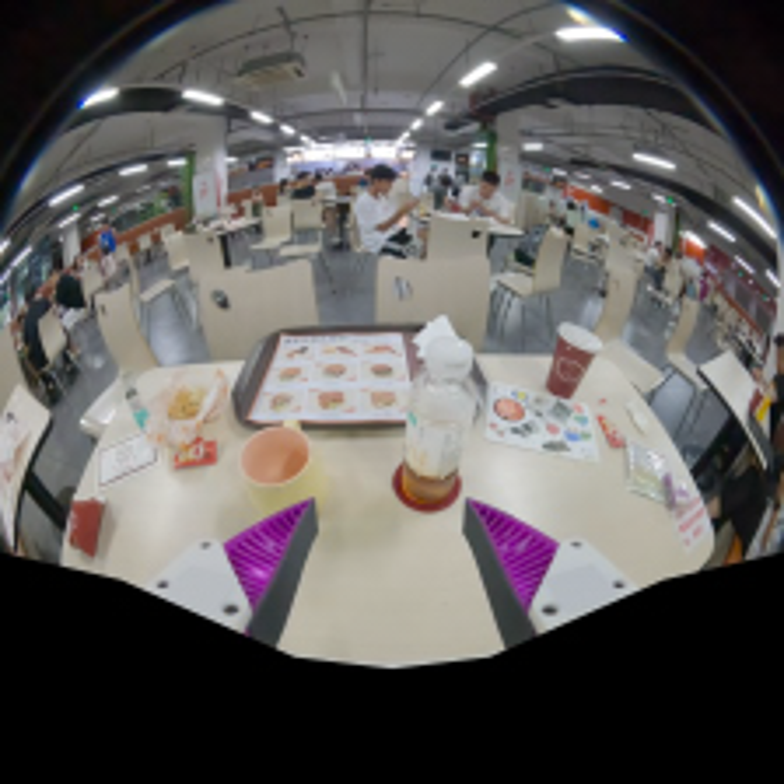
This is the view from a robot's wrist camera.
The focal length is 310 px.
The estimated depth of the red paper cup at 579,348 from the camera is 45.9 cm.
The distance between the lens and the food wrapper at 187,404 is 43.8 cm.
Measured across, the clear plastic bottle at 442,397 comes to 6.0 cm.
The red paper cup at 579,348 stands 12.6 cm high.
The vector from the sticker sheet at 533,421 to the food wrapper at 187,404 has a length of 59.8 cm.
